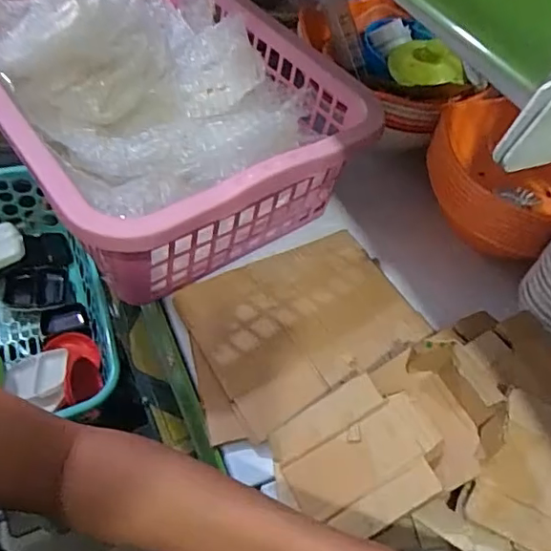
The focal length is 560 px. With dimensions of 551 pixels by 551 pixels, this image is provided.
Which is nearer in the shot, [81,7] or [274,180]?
[274,180]

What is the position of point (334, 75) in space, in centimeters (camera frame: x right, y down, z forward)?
(6.0, -20.4, 56.6)

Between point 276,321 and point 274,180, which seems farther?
point 276,321

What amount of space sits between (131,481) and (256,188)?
0.235 metres

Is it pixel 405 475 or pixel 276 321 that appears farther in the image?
pixel 276 321

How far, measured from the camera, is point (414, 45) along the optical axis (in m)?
0.622

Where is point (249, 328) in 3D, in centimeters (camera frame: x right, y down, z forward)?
(-2.3, 4.7, 50.3)

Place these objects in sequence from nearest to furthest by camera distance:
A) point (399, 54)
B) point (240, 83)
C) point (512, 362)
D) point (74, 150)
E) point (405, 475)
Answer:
point (405, 475) → point (512, 362) → point (74, 150) → point (240, 83) → point (399, 54)

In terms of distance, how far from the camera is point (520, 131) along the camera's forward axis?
19.9cm

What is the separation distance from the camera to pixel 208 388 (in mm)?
477

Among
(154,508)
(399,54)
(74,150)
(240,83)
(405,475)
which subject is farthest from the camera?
(399,54)

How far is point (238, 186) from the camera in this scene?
432 mm

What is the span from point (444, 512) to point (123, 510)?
0.229 metres

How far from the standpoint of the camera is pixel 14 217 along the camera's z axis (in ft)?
3.164

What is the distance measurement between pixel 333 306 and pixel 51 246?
0.659 m

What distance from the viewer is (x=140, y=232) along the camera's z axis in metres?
0.395

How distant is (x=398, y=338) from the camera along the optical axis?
52.5 centimetres

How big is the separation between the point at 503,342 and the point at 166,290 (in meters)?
0.298

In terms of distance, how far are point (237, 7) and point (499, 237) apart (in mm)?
377

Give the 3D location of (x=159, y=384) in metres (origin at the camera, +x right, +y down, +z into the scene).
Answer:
(-0.130, 0.122, 0.628)

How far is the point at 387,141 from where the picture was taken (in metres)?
0.626

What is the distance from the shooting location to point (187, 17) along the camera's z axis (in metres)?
0.666

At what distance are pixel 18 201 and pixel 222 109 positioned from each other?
53.2 cm
